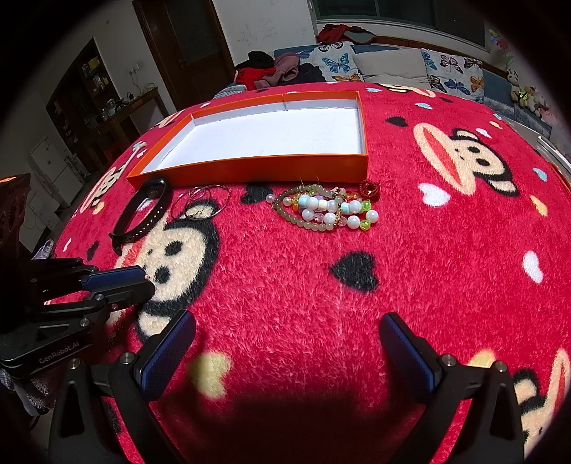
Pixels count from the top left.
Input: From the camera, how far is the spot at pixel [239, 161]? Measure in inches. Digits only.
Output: 7.2
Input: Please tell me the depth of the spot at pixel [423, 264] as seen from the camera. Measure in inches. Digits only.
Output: 5.0
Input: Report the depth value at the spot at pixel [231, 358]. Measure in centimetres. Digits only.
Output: 11.5
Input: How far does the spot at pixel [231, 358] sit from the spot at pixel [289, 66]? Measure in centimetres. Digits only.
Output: 171.2
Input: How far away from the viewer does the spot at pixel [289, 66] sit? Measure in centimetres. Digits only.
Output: 116.8
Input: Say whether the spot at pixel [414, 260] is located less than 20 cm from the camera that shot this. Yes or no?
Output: Yes.
